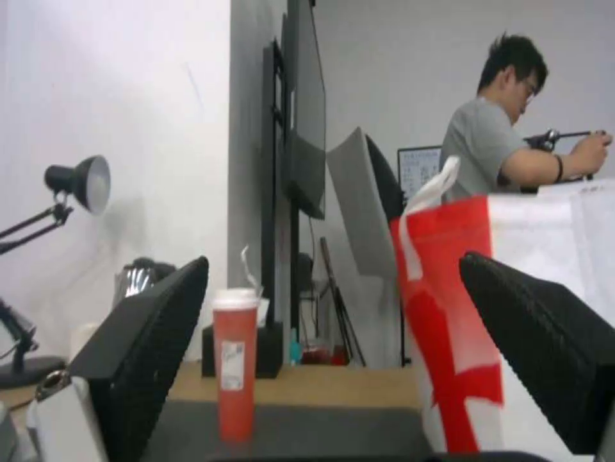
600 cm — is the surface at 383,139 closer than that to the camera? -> yes
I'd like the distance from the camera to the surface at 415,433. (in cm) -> 55.4 cm
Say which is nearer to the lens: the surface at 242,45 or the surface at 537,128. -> the surface at 242,45
